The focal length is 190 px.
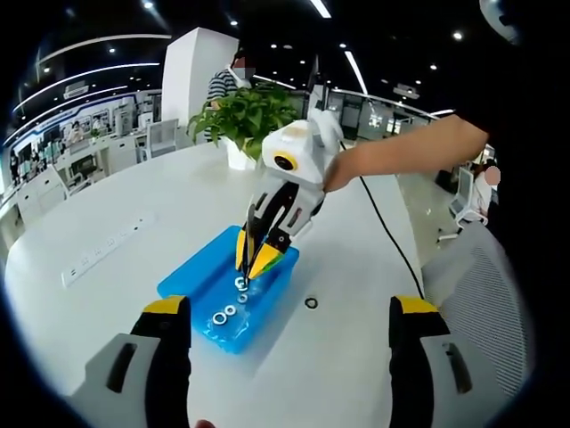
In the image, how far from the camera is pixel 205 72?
2191 millimetres

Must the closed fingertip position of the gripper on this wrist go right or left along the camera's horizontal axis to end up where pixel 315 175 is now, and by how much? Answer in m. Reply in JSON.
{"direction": "right", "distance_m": 0.025}

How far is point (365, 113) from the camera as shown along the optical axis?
497.6 cm

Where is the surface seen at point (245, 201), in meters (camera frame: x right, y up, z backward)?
(-0.110, 0.032, -0.477)

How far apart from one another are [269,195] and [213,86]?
1411 mm

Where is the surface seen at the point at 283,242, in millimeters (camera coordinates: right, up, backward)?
(-5, -31, -207)

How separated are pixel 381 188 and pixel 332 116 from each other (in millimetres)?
621

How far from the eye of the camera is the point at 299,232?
8.24 inches

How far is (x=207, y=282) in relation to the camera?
24.8 centimetres

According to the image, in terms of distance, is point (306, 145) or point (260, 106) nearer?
point (306, 145)

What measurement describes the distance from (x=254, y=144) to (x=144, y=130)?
263.8 centimetres

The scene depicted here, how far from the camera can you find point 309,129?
0.177m

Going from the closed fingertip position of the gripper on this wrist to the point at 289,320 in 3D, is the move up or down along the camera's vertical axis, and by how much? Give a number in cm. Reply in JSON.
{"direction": "down", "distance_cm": 8.1}

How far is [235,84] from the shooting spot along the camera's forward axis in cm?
118.0

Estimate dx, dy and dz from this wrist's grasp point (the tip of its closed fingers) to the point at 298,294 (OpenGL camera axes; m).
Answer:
(0.012, -0.059, -0.142)

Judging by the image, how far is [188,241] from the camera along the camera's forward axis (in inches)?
12.76

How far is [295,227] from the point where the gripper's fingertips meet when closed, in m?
0.105

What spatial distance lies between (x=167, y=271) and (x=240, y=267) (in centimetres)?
15.0

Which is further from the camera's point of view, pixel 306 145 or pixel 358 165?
pixel 358 165

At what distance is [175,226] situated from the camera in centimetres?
35.7

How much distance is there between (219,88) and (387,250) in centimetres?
146.5

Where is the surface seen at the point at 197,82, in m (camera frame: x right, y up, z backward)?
(-1.440, 2.088, -2.180)

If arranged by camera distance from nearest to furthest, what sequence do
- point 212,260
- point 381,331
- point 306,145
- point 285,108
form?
point 306,145, point 381,331, point 212,260, point 285,108

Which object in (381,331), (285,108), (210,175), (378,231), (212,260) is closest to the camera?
(381,331)

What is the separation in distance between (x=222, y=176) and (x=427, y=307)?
647 millimetres

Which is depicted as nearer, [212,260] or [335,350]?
[335,350]

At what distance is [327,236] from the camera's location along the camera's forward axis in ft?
1.269
